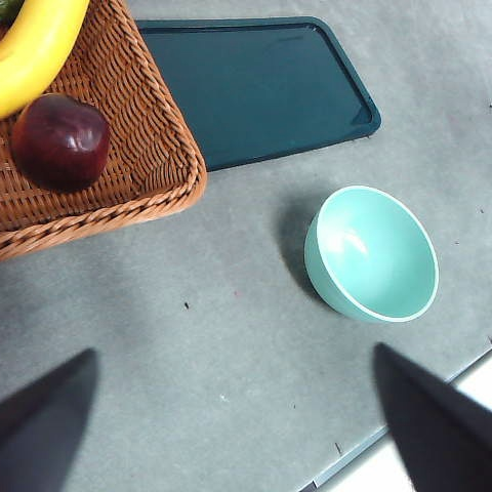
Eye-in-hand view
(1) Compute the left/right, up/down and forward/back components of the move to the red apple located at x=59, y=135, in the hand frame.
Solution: Left by 11.1 cm / up by 3.4 cm / forward by 19.0 cm
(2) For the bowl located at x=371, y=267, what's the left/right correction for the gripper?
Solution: Right by 12.5 cm
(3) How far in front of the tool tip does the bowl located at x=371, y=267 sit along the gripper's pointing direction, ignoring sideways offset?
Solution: Roughly 29.8 cm
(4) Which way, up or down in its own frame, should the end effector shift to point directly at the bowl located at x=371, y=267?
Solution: Down
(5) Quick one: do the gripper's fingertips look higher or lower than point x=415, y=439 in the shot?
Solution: Higher
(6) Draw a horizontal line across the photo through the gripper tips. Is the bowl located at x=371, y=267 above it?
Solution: Yes
